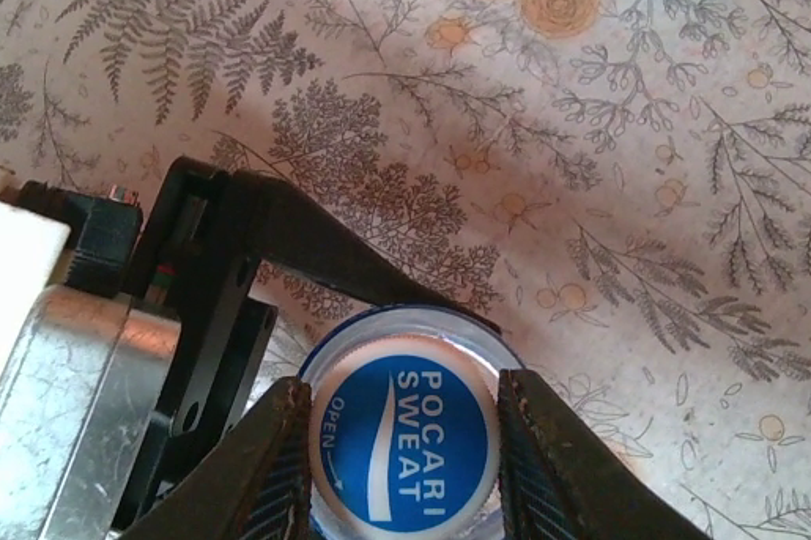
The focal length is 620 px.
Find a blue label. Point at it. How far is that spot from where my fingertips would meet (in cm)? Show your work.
Where the fingertips would meet: pixel (404, 404), depth ≈ 9.6 cm
Blue label: pixel (405, 429), depth ≈ 9.0 cm
Ahead = object depth − fingertip depth = 9.0 − 9.6 = -0.6 cm
Right of the fingertips ≈ 0.0 cm
Down from the fingertips ≈ 0.2 cm
Straight-line distance = √(ahead² + right² + down²) = √((-0.6)² + 0.0² + 0.2²) = 0.6 cm
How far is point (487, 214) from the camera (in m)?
0.276
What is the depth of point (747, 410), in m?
0.240
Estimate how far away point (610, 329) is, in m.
0.255
